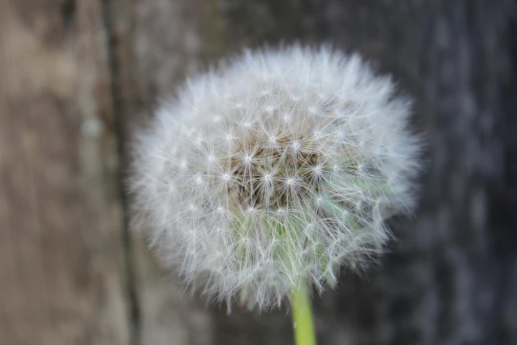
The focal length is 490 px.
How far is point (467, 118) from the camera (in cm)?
11.0
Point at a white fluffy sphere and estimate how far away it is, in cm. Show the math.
Position in the image: (275, 172)
Endpoints: (152, 226), (408, 113)
Size in the image = √((408 - 152)² + (226 - 113)²) = 280 px
Physical size ≈ 4.6 cm
Distance = focal length · physical size / size in the image = 490 · 4.6 / 280 = 8.1 cm
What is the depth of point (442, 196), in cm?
11.1
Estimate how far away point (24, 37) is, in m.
0.10
